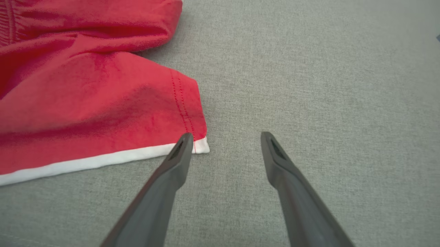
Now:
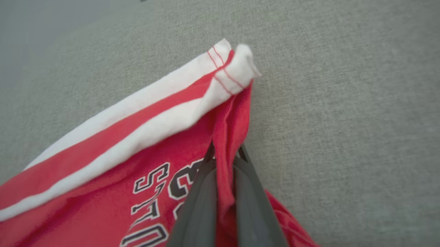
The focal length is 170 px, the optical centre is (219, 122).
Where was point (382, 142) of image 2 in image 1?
[318, 27]
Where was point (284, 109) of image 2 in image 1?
[284, 9]
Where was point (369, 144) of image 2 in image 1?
[314, 26]
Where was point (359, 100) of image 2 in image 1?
[313, 15]
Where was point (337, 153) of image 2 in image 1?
[302, 25]
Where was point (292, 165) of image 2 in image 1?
[284, 23]
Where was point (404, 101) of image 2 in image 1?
[329, 21]
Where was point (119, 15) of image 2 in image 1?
out of view
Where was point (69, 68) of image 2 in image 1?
out of view
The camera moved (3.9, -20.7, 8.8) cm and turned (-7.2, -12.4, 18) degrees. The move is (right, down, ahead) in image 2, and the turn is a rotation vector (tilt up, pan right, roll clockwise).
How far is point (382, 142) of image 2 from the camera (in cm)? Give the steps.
In image 1: (318, 27)
Lens distortion: too large to triangulate
Depth by eye ≈ 8.9 cm
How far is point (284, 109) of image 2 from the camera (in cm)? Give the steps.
In image 1: (284, 9)
Lens distortion: small
Without the rotation = (284, 9) rotated by (7.2, 12.4, -18) degrees = (288, -63)
Disparity in y = -63 - 109 = -172 px
Pixels from centre = -63 - 122 = -185 px
Depth = (focal length * move down - pixels from centre * move ahead) / disparity = (170 * (-20.7) - (-185) * 8.8) / (-172) = (-3519 - (-1628)) / (-172) = -1891 / (-172) = 11.0 cm
